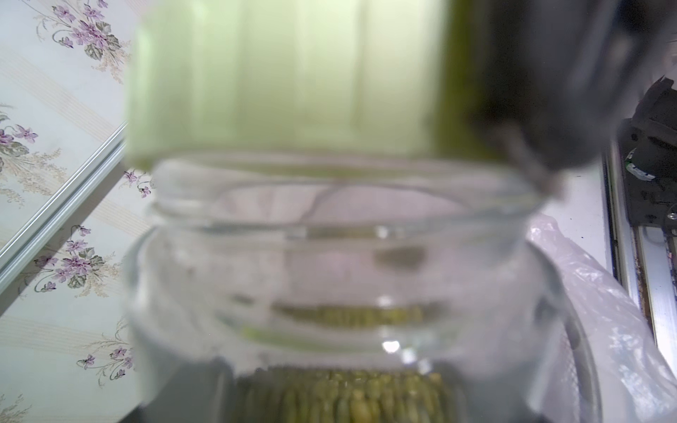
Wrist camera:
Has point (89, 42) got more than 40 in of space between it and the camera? nope
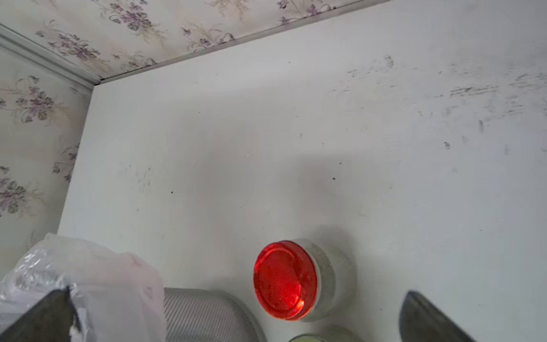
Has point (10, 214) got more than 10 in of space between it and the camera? yep
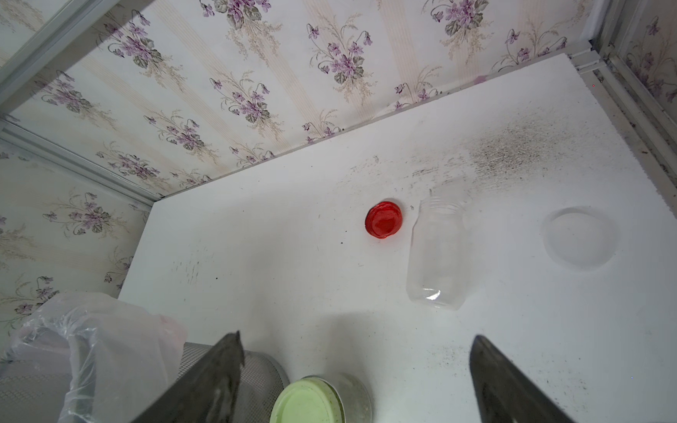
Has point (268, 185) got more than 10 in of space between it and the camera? yep
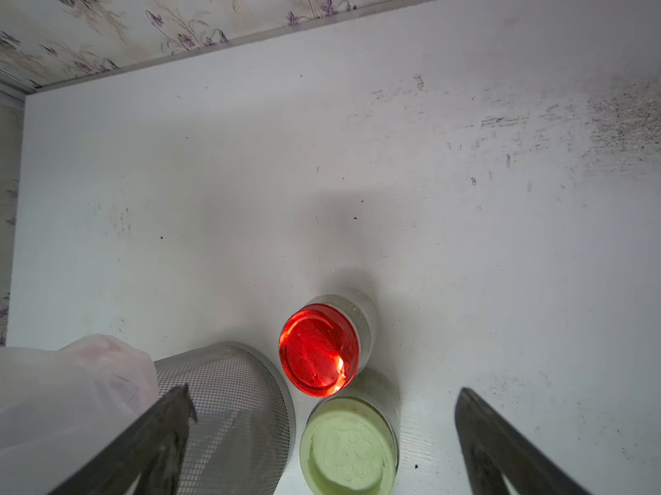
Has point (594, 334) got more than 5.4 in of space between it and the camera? yep
